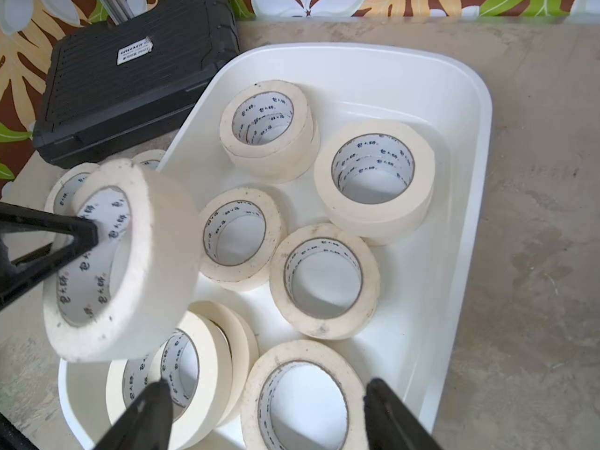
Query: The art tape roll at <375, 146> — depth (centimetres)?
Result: 35.2 cm
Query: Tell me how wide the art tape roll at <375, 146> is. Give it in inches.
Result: 4.7 in
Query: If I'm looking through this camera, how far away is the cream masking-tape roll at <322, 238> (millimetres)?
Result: 342 mm
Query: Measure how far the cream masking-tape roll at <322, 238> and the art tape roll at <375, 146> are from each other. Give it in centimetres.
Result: 11.3 cm
